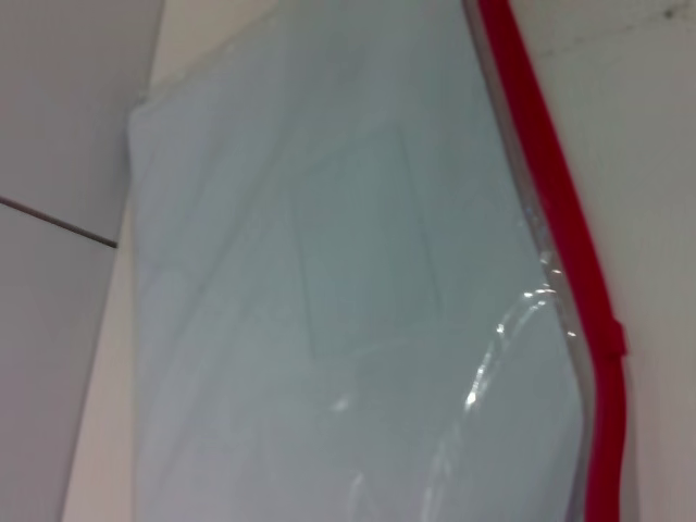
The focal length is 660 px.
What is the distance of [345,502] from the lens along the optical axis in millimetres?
262

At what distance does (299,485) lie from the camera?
277 millimetres

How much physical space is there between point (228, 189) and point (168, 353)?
0.093m

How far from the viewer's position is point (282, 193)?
0.333m

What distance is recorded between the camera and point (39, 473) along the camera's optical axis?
1.151 ft

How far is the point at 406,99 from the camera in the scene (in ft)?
0.993

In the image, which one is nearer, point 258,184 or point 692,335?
point 692,335

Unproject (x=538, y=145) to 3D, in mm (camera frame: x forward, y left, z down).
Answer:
(260, -77, -46)

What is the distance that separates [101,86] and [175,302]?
0.145 metres

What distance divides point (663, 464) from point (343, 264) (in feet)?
0.487

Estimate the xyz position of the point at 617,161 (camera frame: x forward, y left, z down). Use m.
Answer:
(0.242, -0.100, -0.037)

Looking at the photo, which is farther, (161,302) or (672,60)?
(161,302)

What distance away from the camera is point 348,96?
324 millimetres

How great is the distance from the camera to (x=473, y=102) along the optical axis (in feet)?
0.922

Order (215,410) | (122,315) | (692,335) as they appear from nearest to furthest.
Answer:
1. (692,335)
2. (215,410)
3. (122,315)

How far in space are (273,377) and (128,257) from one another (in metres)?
0.141

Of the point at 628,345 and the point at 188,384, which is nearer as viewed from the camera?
the point at 628,345

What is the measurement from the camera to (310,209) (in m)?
0.319

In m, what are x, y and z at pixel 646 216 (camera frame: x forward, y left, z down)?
(0.230, -0.105, -0.016)

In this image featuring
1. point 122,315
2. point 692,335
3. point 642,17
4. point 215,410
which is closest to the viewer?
point 692,335

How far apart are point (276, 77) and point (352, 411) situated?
7.40 inches

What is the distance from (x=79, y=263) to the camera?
37.9 cm

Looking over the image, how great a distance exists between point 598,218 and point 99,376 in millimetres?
277
